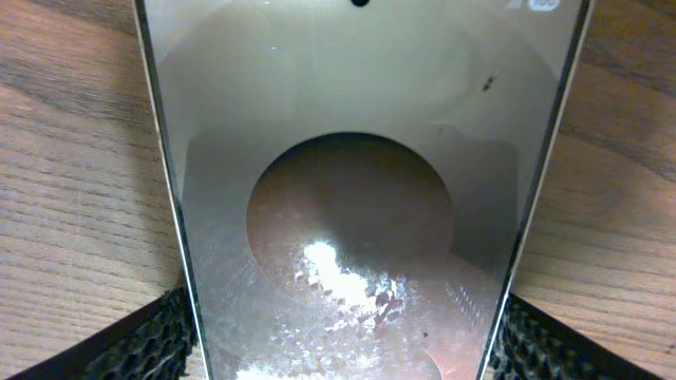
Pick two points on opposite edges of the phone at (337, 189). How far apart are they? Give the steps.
True span ≈ 7.8 cm
Edges: (169, 189), (538, 189)
Span in the image = 538 - 169 = 369 px
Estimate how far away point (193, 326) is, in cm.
8.9
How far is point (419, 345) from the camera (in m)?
0.090
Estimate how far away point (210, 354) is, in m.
0.093
